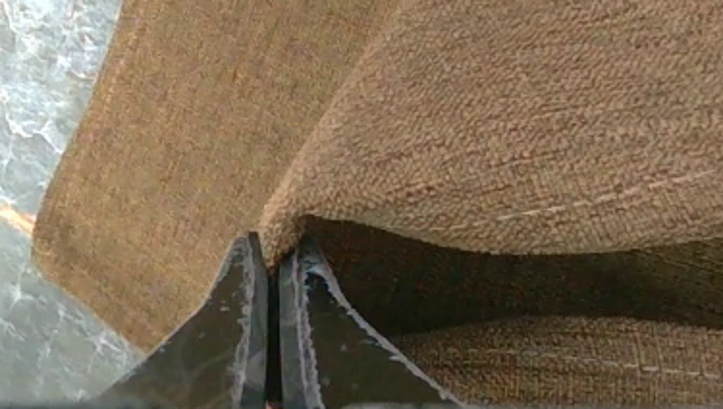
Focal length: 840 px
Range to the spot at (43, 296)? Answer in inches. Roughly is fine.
11
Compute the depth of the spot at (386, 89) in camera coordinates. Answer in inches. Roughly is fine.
5
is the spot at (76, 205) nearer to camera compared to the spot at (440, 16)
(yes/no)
no
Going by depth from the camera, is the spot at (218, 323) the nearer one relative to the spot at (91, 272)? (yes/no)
yes
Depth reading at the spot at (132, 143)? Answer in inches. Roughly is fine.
10
